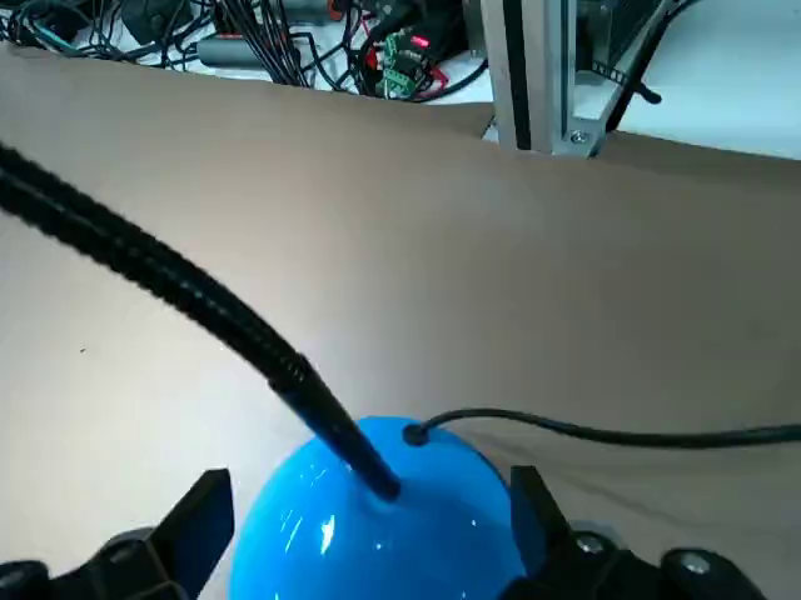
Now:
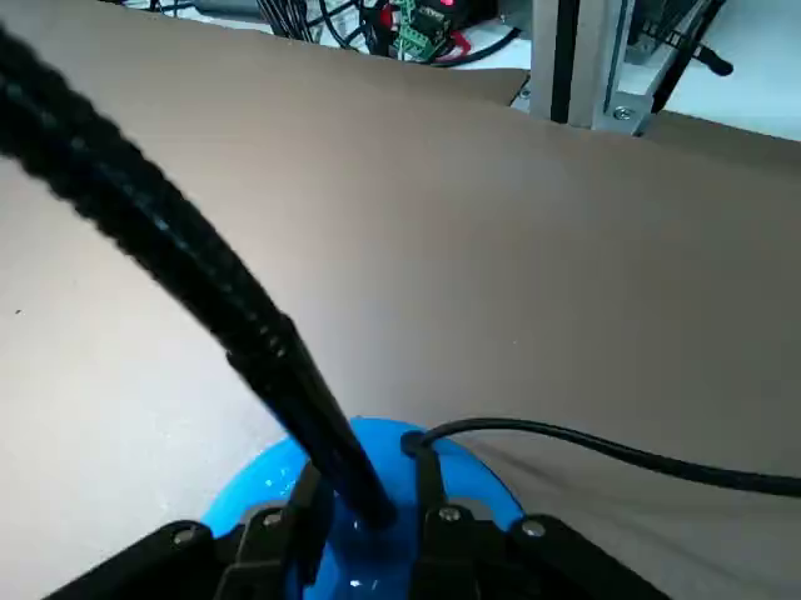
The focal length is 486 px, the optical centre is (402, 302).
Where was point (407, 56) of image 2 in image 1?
[392, 94]
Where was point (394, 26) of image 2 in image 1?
[379, 65]
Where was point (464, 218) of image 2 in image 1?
[448, 240]
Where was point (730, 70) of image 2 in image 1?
[659, 99]
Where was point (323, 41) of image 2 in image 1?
[317, 85]
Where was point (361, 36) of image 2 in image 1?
[350, 78]
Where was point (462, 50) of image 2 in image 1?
[440, 84]
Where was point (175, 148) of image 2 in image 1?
[197, 195]
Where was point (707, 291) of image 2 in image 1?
[651, 289]
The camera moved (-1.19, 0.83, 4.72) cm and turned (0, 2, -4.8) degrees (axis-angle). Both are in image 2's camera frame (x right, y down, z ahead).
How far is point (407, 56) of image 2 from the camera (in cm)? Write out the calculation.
In image 1: (392, 94)
Lens distortion: small
Without the rotation = (392, 94) rotated by (0, -2, 4.8) degrees = (392, 93)
Parallax in y = 93 - 56 = 37 px
Pixels from centre = 93 - 302 = -209 px
Depth = (focal length * move down - pixels from centre * move ahead) / parallax = (486 * 0.83 - (-209) * 4.72) / 37 = (403.38 - (-986.48)) / 37 = 1389.86 / 37 = 37.6 cm
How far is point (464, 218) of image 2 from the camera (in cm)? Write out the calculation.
In image 1: (448, 240)
Lens distortion: small
Without the rotation = (448, 240) rotated by (0, -2, 4.8) degrees = (436, 244)
Parallax in x = 436 - 464 = -28 px
Pixels from centre = 436 - 402 = 34 px
Depth = (focal length * move right - pixels from centre * move ahead) / parallax = (486 * (-1.19) - 34 * 4.72) / (-28) = (-578.34 - 160.48) / (-28) = -738.82 / (-28) = 26.4 cm
